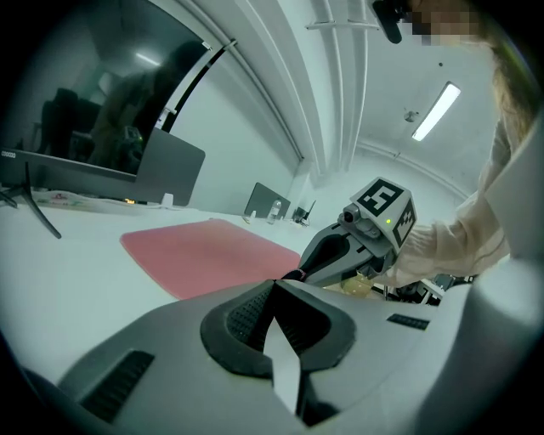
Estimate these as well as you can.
Along the camera's viewing axis, point [265, 235] is 2.1 ft out.
The distance between the lens and point [303, 150] is 5.8 ft.
The direct distance between point [168, 172] and point [223, 196] works out to 2.0 ft.
Taking depth into account, point [303, 150] and point [342, 164] are 3.0 ft apart.
Of the two, point [281, 144] and point [223, 196], the farther is point [281, 144].
Along the camera's viewing axis, point [168, 172] is 1.2 ft out.
Along the camera's viewing axis, point [342, 164] is 6.9 ft out.
The camera is separated from point [286, 148] by 4.9 ft.
